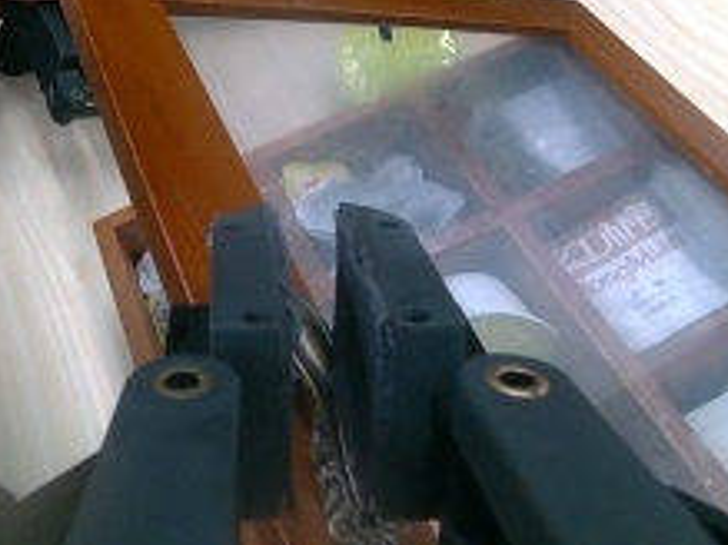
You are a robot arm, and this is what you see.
d_depth(the spot at (x=629, y=377), the spot at (x=164, y=68)): 30 mm.
the spot at (x=636, y=410) depth value: 209 mm.
the spot at (x=18, y=453) farther than the spot at (x=726, y=443) by: 59 mm.
the spot at (x=191, y=127) depth from viewpoint: 173 mm.
the spot at (x=490, y=24) distance from the spot at (x=18, y=453): 248 mm.
the spot at (x=490, y=24) depth estimate: 287 mm.
